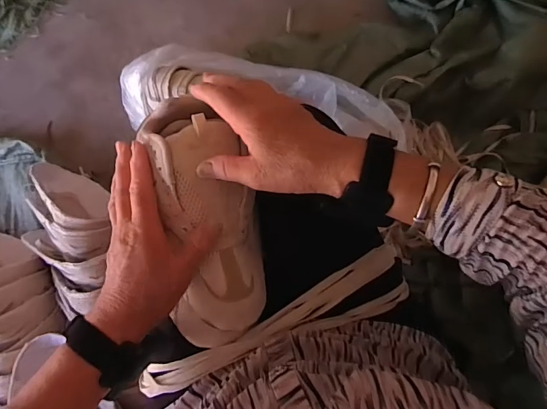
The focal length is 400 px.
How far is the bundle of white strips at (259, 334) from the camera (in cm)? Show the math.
Edge pixels: (141, 392), (397, 260)
Real span ≈ 29.6 cm
Span in the image = sqrt((397 - 141)^2 + (392 - 260)^2) = 288 px
Depth = focal length * real span / span in the image = 400 * 29.6 / 288 = 41.1 cm
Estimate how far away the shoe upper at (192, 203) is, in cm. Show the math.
Edge pixels: (183, 97), (228, 342)
Real span ≈ 23.7 cm
Span in the image = sqrt((228 - 183)^2 + (342 - 97)^2) = 249 px
Depth = focal length * real span / span in the image = 400 * 23.7 / 249 = 38.1 cm
